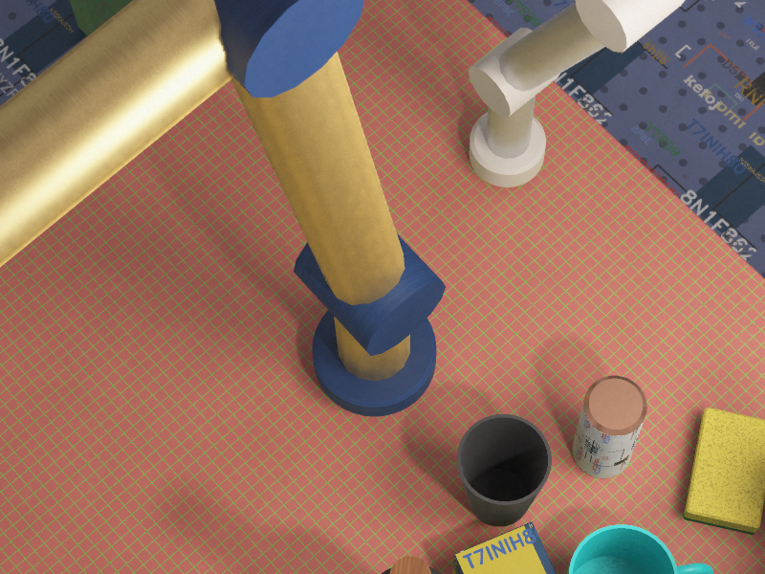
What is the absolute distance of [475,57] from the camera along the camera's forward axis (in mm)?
1830

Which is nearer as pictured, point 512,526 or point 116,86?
point 116,86

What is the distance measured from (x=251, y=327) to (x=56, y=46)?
1.227 m

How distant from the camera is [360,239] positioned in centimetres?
135.0

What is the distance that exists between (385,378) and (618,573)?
267 millimetres

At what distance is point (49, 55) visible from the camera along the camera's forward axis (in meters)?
2.818

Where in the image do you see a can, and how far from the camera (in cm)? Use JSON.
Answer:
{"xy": [609, 426], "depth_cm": 154.4}

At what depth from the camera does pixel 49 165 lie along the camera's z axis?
38.26 inches

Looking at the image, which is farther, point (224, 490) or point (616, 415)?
point (224, 490)

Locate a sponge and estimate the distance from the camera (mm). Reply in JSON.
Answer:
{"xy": [728, 473], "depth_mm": 1638}

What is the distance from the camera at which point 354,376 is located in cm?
167.0

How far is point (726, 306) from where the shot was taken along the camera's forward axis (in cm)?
172.6

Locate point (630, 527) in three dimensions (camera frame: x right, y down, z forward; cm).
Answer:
(20.7, 20.0, 154.7)

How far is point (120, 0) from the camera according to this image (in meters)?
2.748

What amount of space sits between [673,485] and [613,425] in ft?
0.492

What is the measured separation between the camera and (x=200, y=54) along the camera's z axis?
990 millimetres

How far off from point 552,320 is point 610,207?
12.9 cm

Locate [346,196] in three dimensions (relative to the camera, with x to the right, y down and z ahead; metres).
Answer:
(-0.024, -0.062, 1.266)

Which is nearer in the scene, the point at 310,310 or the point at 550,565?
the point at 550,565
